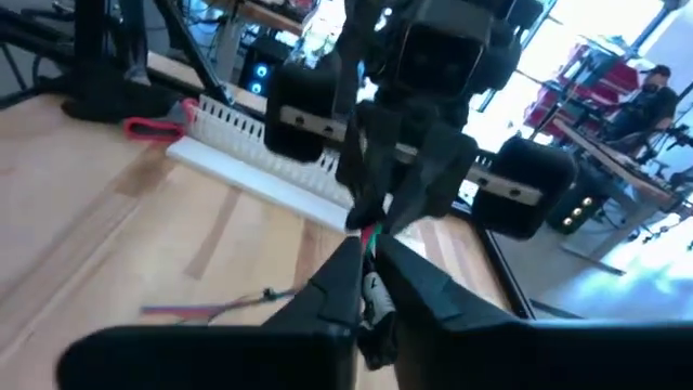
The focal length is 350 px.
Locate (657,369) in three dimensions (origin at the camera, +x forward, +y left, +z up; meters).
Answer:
(0.036, -0.033, -0.018)

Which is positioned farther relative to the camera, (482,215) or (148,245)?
(148,245)

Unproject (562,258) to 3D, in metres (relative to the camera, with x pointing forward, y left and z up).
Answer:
(2.639, -1.653, -0.488)

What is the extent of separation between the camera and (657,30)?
335.5 centimetres

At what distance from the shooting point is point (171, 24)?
51.2 centimetres

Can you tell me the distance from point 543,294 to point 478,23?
2354 mm

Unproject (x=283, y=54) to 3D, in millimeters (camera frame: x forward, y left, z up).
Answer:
(2131, 364, 840)

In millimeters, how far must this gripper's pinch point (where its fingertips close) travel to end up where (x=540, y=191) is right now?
141

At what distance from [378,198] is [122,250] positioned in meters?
0.294

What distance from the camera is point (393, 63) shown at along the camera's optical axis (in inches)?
8.50

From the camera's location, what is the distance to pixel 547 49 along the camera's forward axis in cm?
369.8

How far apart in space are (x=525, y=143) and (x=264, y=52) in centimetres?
211.1

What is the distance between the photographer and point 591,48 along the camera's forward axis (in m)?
3.405

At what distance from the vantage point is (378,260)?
0.316 ft

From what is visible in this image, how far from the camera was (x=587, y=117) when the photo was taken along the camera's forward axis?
3329 mm

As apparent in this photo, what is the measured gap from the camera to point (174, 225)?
15.43 inches

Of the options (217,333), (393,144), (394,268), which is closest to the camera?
(217,333)

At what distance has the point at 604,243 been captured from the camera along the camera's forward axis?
283.8 cm

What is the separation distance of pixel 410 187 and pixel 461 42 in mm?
85

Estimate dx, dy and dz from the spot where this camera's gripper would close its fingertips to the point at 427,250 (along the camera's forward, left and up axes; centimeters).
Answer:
(44.3, -12.1, -7.1)

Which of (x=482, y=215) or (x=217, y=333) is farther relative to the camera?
(x=482, y=215)

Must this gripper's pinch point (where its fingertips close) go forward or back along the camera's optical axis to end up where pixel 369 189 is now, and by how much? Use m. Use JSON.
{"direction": "forward", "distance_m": 0.063}

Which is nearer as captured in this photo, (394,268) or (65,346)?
(394,268)

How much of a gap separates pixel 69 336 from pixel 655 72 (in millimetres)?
4245

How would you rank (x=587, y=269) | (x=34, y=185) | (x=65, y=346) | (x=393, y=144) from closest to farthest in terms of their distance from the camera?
(x=393, y=144), (x=65, y=346), (x=34, y=185), (x=587, y=269)

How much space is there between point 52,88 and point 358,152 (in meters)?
0.514

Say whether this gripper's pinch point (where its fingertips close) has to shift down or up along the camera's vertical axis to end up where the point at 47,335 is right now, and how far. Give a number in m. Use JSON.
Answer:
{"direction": "down", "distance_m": 0.088}
